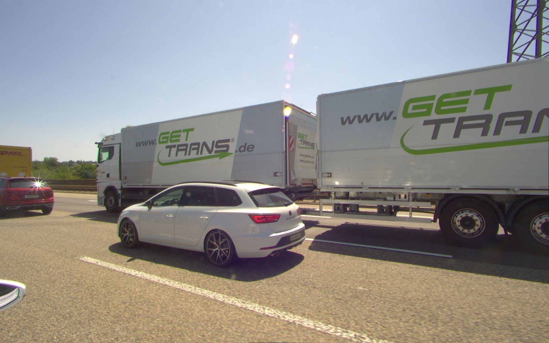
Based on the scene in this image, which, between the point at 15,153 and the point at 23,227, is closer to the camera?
the point at 23,227

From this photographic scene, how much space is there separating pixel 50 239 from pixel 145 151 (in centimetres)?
502

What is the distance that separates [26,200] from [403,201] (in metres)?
14.1

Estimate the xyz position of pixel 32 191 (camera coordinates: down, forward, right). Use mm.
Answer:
(591, 11688, -10098)

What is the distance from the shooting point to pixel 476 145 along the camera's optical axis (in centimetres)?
578

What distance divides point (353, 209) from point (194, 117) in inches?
245

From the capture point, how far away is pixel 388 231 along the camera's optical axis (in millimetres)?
7907

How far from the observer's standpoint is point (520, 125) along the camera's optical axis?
5.43m

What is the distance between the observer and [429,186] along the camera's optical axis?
20.7ft

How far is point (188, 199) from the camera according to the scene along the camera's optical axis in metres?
5.36

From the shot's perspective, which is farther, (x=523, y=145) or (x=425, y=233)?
(x=425, y=233)

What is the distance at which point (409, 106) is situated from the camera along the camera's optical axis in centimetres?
643

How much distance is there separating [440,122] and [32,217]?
14.6 metres

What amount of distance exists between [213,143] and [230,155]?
2.95ft

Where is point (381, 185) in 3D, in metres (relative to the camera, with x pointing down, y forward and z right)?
(0.22, 7.06, 2.66)

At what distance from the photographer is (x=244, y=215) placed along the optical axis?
4592mm

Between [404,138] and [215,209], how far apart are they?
178 inches

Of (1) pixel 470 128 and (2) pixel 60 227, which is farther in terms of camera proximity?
(2) pixel 60 227

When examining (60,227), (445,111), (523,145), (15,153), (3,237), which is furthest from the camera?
(15,153)

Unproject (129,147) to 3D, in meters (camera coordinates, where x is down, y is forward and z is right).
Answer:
(-1.22, 12.04, -6.24)

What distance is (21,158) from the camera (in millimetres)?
22813

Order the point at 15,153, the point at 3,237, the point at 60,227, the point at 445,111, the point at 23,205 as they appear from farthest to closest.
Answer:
the point at 15,153
the point at 23,205
the point at 60,227
the point at 3,237
the point at 445,111

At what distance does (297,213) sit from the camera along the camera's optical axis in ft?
16.7
